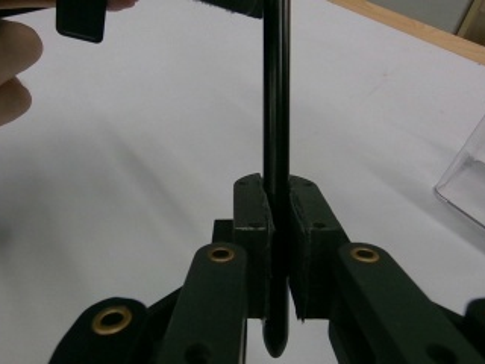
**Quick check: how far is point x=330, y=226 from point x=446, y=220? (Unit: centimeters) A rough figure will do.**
roughly 18 cm

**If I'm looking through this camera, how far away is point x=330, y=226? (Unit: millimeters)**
Roughly 74 mm from the viewpoint.

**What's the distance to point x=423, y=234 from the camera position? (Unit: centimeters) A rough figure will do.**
20 cm.

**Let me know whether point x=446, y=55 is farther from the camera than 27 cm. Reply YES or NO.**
YES

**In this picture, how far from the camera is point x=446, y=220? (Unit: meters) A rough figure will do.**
It's 0.21 m away.

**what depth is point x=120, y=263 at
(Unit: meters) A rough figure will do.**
That's 0.19 m.

